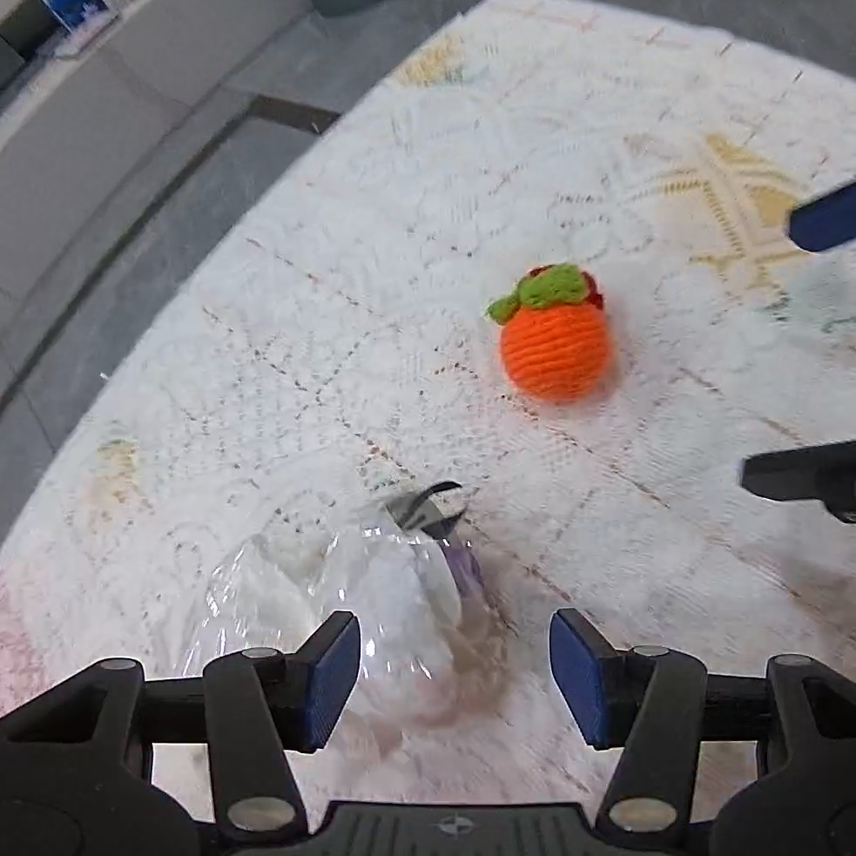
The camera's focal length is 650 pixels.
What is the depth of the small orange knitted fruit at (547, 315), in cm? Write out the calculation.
Real span ≈ 4.6 cm
Edges: (534, 269), (572, 399)
Span in pixels = √((572 − 534)² + (399 − 269)²) = 135 px
Distance = focal length × real span / span in pixels = 650 × 4.6 / 135 = 22.1 cm
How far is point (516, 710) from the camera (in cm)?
19.2
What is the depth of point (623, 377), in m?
0.218
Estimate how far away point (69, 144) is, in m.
1.050
